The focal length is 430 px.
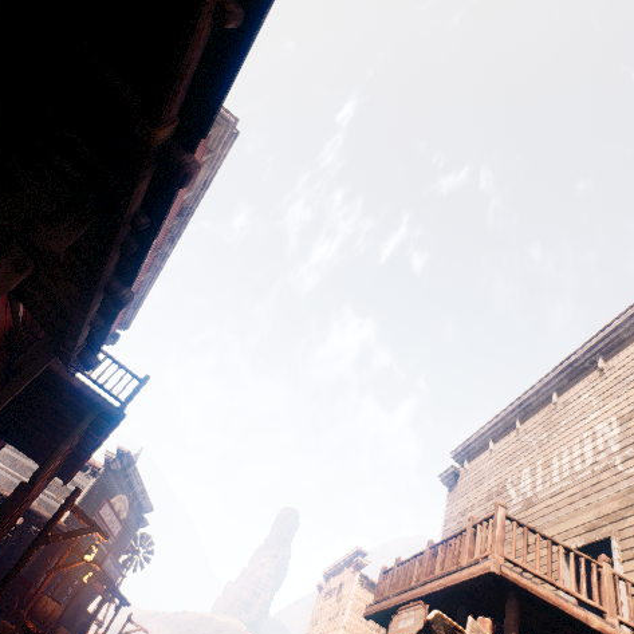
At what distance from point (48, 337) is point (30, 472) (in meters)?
22.6

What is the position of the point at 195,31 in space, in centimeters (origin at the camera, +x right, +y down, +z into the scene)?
(-66, -152, 212)

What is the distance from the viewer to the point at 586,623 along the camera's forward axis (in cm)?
752

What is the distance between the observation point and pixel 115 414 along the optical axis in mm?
9870

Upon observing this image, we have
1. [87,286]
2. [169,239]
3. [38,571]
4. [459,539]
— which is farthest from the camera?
[38,571]

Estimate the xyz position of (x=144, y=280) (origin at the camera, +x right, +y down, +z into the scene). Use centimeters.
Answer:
(-817, -179, 1926)

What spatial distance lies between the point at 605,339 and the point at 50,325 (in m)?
14.1

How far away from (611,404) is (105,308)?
12.6 m

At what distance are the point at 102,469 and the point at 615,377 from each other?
2382cm

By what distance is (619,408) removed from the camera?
1174cm

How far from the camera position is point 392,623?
10.2m

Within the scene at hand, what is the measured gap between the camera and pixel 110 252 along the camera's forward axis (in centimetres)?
366

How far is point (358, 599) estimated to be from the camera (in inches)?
1137

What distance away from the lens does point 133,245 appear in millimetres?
3798

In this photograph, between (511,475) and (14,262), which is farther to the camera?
(511,475)

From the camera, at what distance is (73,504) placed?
33.3 feet

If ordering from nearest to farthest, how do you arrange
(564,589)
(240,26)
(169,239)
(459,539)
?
(240,26)
(564,589)
(459,539)
(169,239)

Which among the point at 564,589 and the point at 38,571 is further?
the point at 38,571

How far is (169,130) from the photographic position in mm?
2705

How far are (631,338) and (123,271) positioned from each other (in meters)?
13.3

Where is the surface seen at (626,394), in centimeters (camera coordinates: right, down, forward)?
(769, 185, 1174)

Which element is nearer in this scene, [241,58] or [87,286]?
[241,58]

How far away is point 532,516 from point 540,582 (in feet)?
6.03
